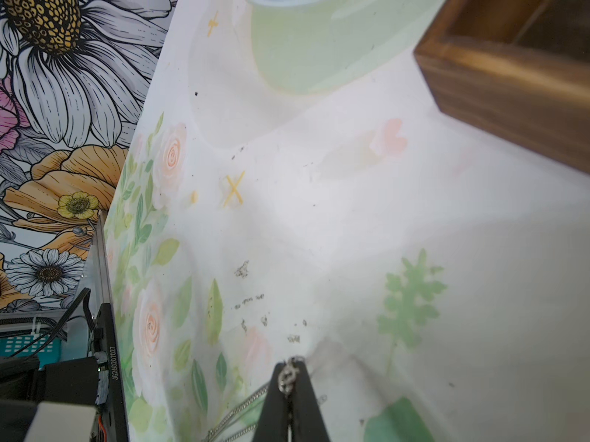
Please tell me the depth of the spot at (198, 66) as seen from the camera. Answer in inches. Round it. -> around 11 inches
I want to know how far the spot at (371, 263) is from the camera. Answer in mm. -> around 113 millimeters
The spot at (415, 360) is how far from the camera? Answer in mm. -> around 96 millimeters
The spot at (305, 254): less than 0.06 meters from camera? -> no
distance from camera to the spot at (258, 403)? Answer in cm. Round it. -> around 14 centimeters
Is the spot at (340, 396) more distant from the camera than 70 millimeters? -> yes
